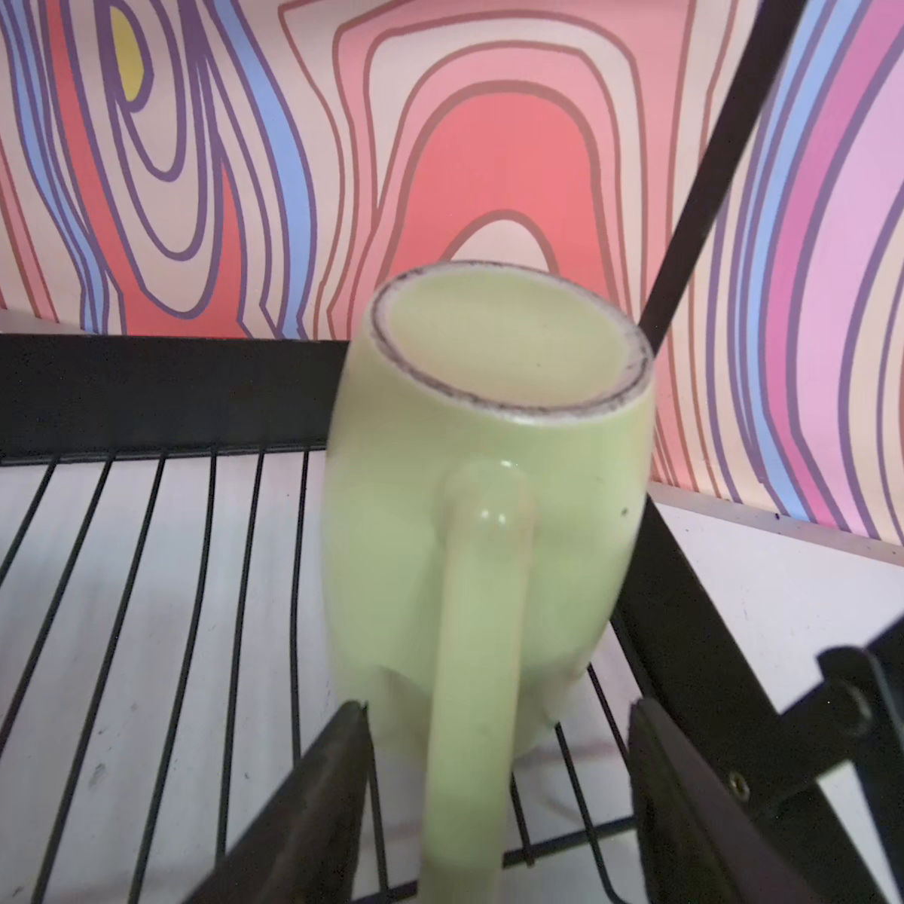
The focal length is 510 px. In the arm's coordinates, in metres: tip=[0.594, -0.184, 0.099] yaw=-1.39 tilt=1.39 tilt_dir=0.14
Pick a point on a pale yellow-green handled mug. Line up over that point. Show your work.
Pale yellow-green handled mug: pixel (491, 435)
Where the gripper would land: (494, 737)
Offset right in the image ≈ -0.010 m
Offset up in the image ≈ 0.021 m
Image right, in the arm's axes = (cos(yaw), sin(yaw)) = (cos(-1.39), sin(-1.39)) = (0.180, -0.984)
Image up, in the arm's axes = (-sin(yaw), cos(yaw)) = (0.984, 0.180)
Move = offset right · image right + offset up · image up = -0.010 · (0.180, -0.984) + 0.021 · (0.984, 0.180) = (0.019, 0.014) m
Target = tip + move = (0.594, -0.184) + (0.019, 0.014) = (0.613, -0.170) m
Distance to move = √(0.019² + 0.014²) = 0.024 m
Lined up before moving (within 0.02 m)? 0.024 ≥ 0.02, so no
